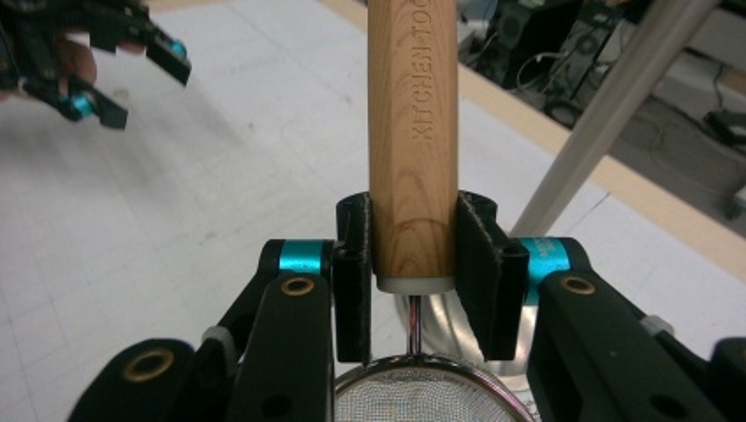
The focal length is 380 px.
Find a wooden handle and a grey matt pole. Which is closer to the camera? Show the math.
Wooden handle: pixel (412, 127), depth: about 9.0 cm
Grey matt pole: pixel (674, 18), depth: about 13.8 cm
Comparison: 9.0 < 13.8
Closer to the camera: wooden handle
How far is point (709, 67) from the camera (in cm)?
201.6
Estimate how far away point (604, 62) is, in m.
1.771
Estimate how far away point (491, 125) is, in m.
0.449
